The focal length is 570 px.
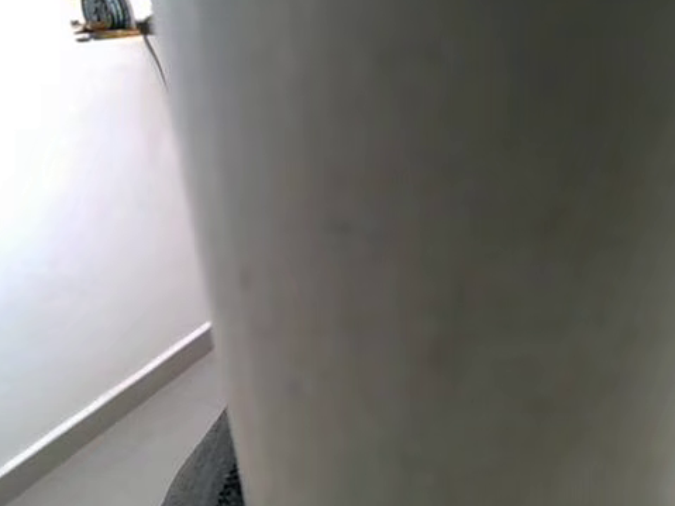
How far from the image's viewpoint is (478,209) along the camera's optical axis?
51 millimetres

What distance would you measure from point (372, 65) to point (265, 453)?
4.3 centimetres

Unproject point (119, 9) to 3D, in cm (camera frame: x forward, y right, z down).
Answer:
(110.8, -40.2, -45.0)

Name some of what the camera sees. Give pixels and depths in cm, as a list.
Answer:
- leg (472, 271): 5.2 cm

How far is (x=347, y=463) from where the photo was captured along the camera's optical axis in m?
0.059

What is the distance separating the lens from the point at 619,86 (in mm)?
48

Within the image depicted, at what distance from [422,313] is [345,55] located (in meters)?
0.024

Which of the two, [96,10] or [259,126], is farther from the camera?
[96,10]

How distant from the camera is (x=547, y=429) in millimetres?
55

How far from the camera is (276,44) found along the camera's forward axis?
0.052m

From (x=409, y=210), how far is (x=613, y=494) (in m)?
0.037

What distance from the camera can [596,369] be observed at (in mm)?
54

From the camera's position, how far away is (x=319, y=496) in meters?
0.061

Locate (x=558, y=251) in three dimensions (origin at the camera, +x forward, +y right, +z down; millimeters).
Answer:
(51, 20, 0)

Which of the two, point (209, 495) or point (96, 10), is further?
point (96, 10)

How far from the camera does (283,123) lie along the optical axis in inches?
2.10

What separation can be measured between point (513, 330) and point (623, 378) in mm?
12

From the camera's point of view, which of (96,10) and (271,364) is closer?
(271,364)
